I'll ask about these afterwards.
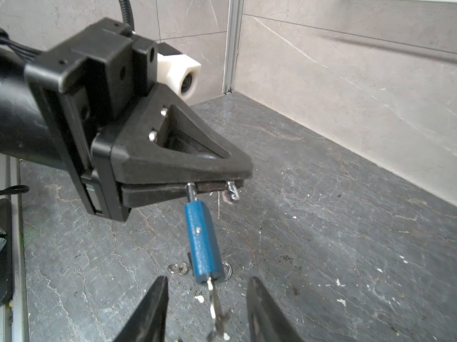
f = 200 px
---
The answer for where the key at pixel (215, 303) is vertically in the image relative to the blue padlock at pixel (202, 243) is down.
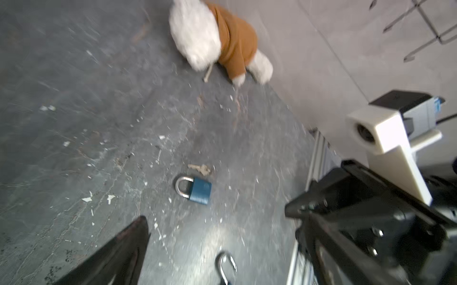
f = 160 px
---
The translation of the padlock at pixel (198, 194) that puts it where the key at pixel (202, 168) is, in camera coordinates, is 0.0 inches right, 1.4 inches up and 1.3 inches forward.
